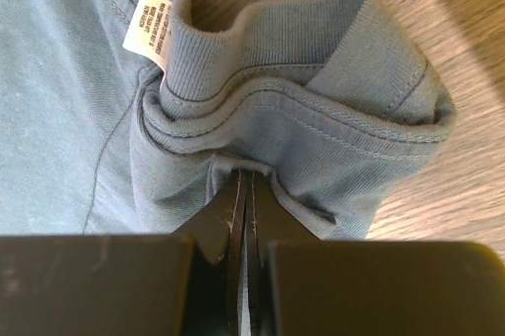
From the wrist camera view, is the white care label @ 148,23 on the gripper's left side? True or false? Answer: True.
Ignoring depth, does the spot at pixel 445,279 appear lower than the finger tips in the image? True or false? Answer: True.
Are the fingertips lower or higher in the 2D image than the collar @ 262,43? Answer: Lower.
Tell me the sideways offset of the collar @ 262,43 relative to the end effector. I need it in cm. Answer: 0.6 centimetres right.
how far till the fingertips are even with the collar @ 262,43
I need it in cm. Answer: 2.2 centimetres.
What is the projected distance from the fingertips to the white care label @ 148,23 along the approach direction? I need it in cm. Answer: 3.1 centimetres.
